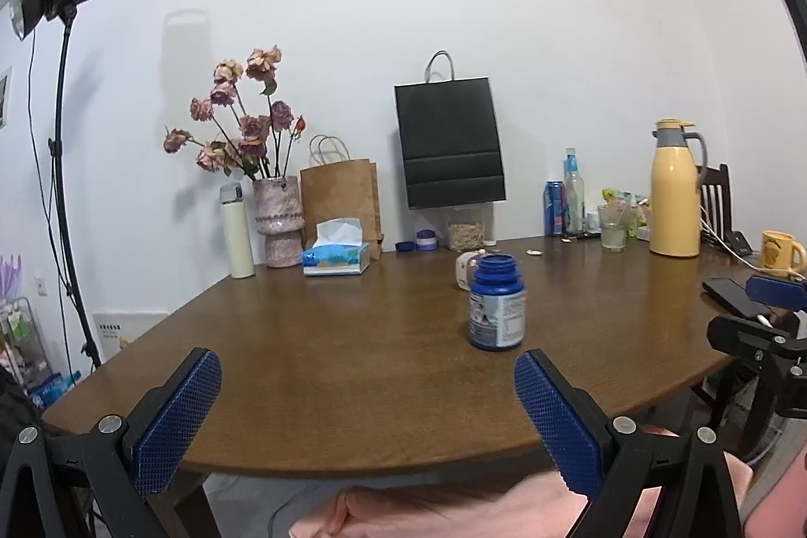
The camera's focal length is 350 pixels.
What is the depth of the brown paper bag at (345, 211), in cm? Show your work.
Actual size: about 20.9 cm
Edge pixels: (304, 215), (379, 208)
Size in the image = sqrt((379 - 304)^2 + (215 - 208)^2) = 75 px
Distance from the camera = focal length * actual size / size in the image = 350 * 20.9 / 75 = 97.5 cm
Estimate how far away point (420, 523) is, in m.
0.271
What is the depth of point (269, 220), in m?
0.870
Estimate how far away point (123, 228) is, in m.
1.009
